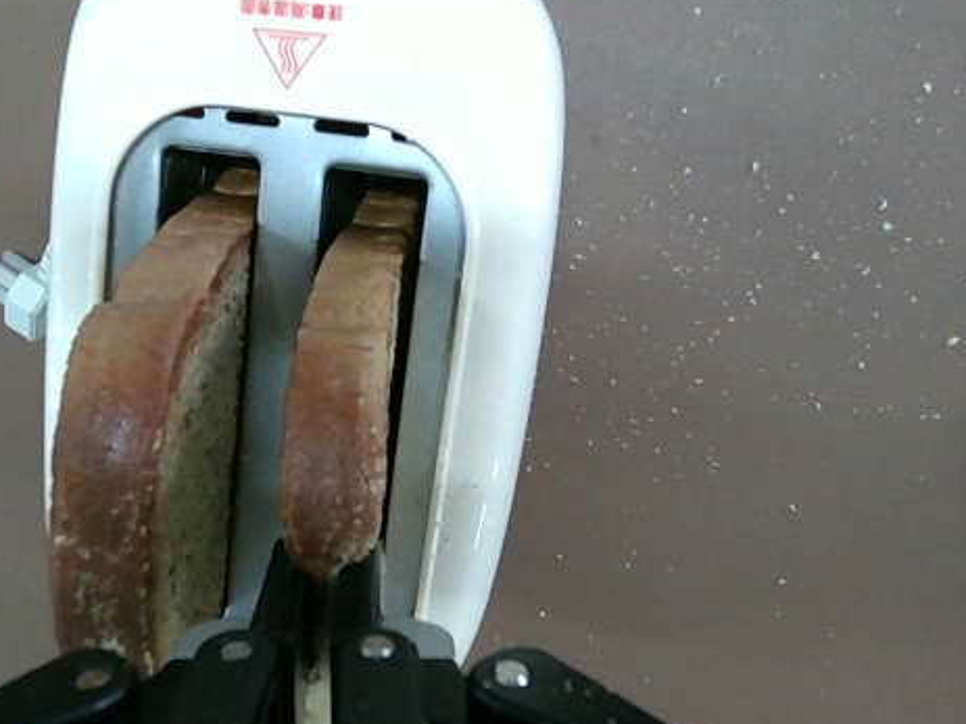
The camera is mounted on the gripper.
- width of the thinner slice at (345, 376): 0.018 m
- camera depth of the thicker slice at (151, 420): 0.133 m
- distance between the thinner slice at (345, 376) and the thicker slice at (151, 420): 0.033 m
